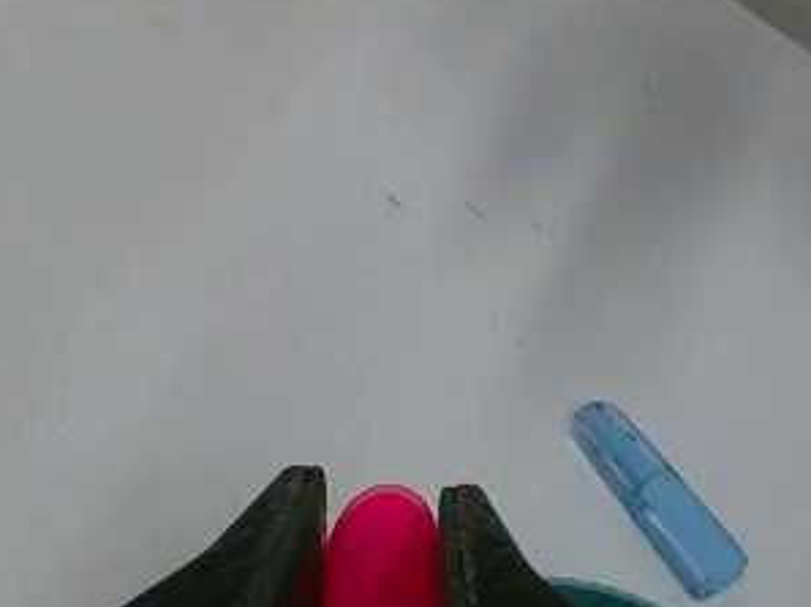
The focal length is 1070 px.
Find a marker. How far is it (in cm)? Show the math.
Pixel: (654, 496)
Edge pixels: (582, 409), (727, 586)
Size in the image = √((727 - 582)² + (586 - 409)²) = 229 px
Physical size ≈ 8.5 cm
Depth = focal length × physical size / size in the image = 1070 × 8.5 / 229 = 39.7 cm
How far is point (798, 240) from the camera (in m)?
0.531
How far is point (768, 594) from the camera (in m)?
0.413
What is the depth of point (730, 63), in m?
0.585
